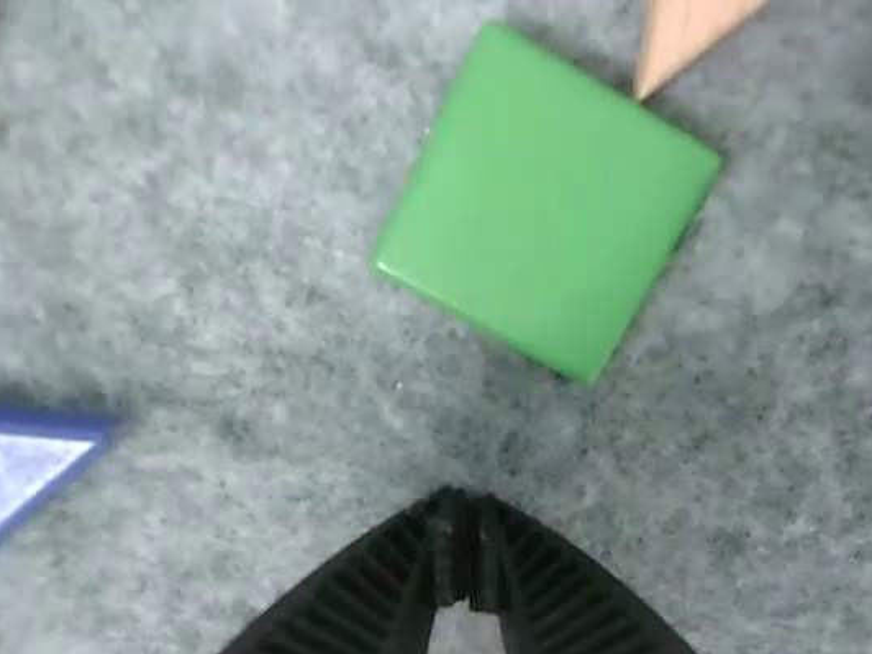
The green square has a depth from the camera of 96mm.
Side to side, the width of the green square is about 35mm.
